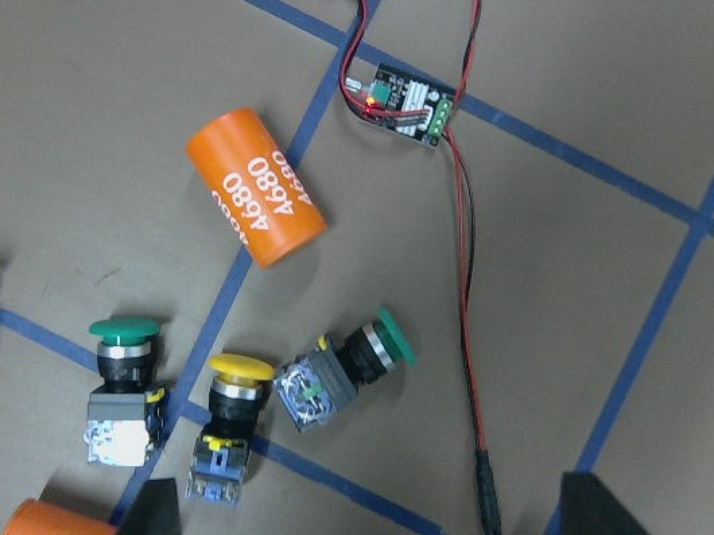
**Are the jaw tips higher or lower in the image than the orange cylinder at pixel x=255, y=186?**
Lower

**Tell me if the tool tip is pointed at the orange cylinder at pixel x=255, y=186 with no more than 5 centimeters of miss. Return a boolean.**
False

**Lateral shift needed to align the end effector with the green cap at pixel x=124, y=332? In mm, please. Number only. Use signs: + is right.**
-117

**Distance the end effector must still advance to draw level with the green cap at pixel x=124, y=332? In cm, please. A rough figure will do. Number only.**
18

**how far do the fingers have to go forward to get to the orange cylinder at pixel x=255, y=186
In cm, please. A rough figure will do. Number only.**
18

